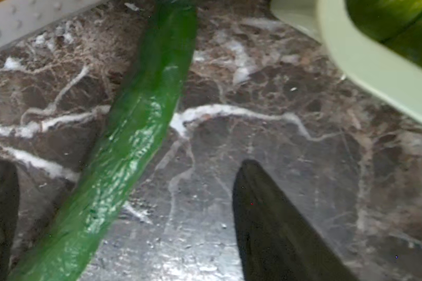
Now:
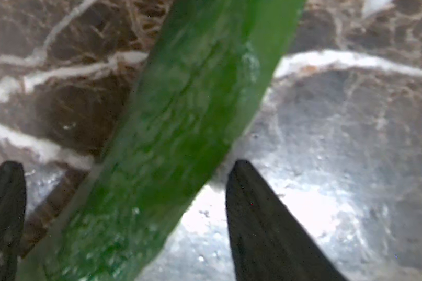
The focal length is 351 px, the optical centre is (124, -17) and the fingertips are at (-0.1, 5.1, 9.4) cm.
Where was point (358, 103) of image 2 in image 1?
[236, 137]
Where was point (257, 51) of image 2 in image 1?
[159, 105]
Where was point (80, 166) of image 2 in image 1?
[73, 180]
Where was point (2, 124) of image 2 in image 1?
[28, 152]
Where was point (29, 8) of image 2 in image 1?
[47, 79]
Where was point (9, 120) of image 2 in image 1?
[32, 150]
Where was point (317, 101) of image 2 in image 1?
[212, 135]
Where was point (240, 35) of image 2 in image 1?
[153, 93]
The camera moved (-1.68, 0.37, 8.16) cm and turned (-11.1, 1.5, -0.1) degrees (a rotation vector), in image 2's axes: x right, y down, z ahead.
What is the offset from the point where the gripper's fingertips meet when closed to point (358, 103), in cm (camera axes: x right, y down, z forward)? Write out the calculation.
In image 1: (236, 137)
Lens distortion: small
Without the rotation = (236, 137) rotated by (11.1, -1.5, 0.1) degrees = (219, 61)
Parallax in x = 219 - 358 = -139 px
Pixels from centre = 219 - 124 = 95 px
Depth = (focal length * move right - pixels from centre * move ahead) / parallax = (351 * (-1.68) - 95 * 8.16) / (-139) = (-589.68 - 775.2) / (-139) = -1364.88 / (-139) = 9.8 cm
Right of the camera: about 6.5 cm
Down from the camera: about 3.1 cm
Offset = (right, down, depth) - fingertips = (6.5, 3.1, 9.8) - (-0.1, 5.1, 9.4) = (6.6, -2.0, 0.4) cm
Between the fingers? no
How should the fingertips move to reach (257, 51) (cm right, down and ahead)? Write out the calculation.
In image 1: (159, 105)
Lens distortion: small
Without the rotation = (159, 105) rotated by (11.1, -1.5, 0.1) degrees = (148, 33)
Parallax in x = 148 - 257 = -109 px
Pixels from centre = 148 - 124 = 24 px
Depth = (focal length * move right - pixels from centre * move ahead) / parallax = (351 * (-1.68) - 24 * 8.16) / (-109) = (-589.68 - 195.84) / (-109) = -785.52 / (-109) = 7.2 cm
Right of the camera = (x - centre x) * depth / focal length = (257 - 124) * 7.2 / 351 = 2.7 cm
Down from the camera = (y - centre y) * depth / focal length = (51 - (-17)) * 7.2 / 351 = 1.4 cm
Offset = (right, down, depth) - fingertips = (2.7, 1.4, 7.2) - (-0.1, 5.1, 9.4) = (2.8, -3.7, -2.2) cm
Between the fingers? no
